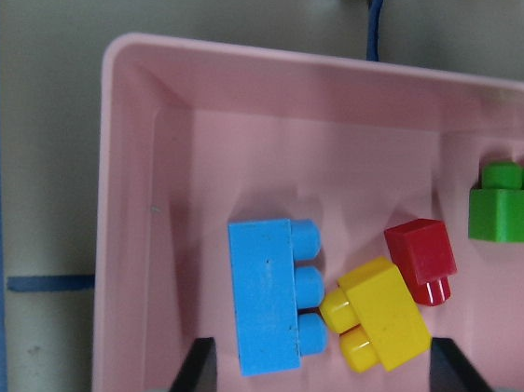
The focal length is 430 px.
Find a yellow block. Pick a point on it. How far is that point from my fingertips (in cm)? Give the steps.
Where the fingertips would meet: pixel (326, 352), depth: about 16.0 cm
Yellow block: pixel (372, 297), depth: about 29.7 cm
Ahead = object depth - fingertip depth = 29.7 - 16.0 = 13.7 cm
Right of the fingertips: about 4.2 cm
Down from the fingertips: about 1.2 cm
Distance = sqrt(ahead^2 + right^2 + down^2) = sqrt(13.7^2 + 4.2^2 + 1.2^2) = 14.4 cm
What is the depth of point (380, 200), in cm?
33.4
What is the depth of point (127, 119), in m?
0.22
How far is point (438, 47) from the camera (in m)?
0.34
